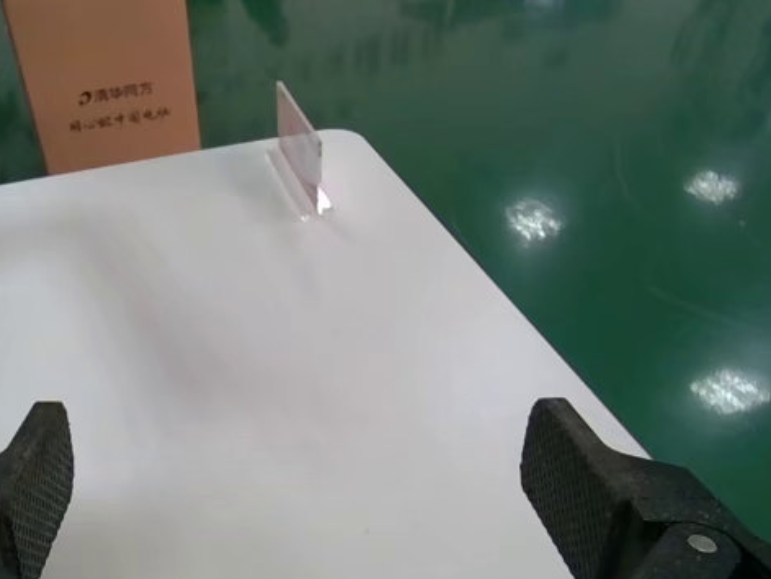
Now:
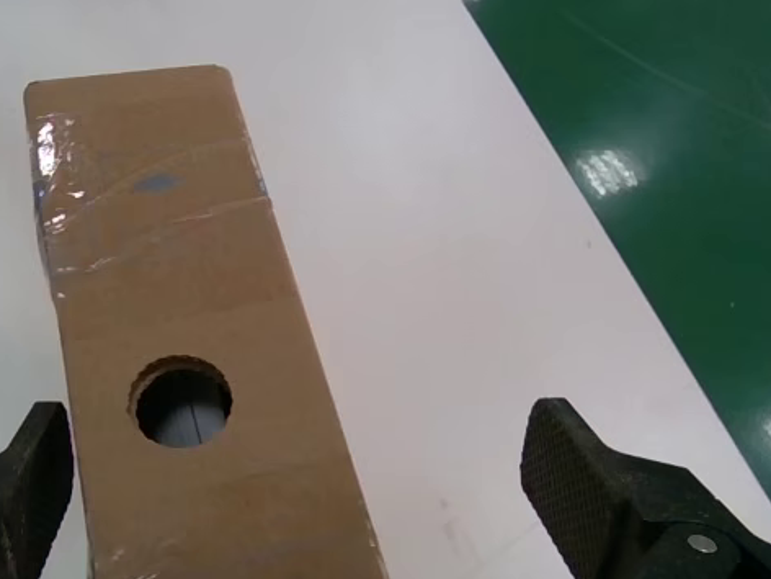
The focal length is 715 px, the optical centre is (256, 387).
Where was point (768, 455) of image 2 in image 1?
out of view
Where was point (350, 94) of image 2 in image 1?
[501, 480]
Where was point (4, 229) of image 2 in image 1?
out of view
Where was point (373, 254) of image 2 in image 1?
out of view
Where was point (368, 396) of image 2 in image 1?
out of view
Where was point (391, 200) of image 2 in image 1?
out of view
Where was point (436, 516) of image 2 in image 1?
out of view
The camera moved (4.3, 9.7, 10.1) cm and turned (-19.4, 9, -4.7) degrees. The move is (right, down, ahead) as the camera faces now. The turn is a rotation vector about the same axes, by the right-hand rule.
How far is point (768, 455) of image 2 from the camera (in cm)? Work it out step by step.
Match in image 1: out of view, so can't triangulate
Estimated depth: about 41.9 cm
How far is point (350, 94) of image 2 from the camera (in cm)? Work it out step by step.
Match in image 1: (501, 480)
Lens distortion: small
With the camera's turn undone = (501, 480) rotated by (19.4, -9, 4.7) degrees = (384, 251)
Shift in y = 251 - 94 = 157 px
Pixels from centre = 251 - 387 = -136 px
Depth = (focal length * move down - pixels from centre * move ahead) / shift = (715 * 9.7 - (-136) * 10.1) / 157 = (6935.5 - (-1373.6)) / 157 = 8309.1 / 157 = 52.9 cm
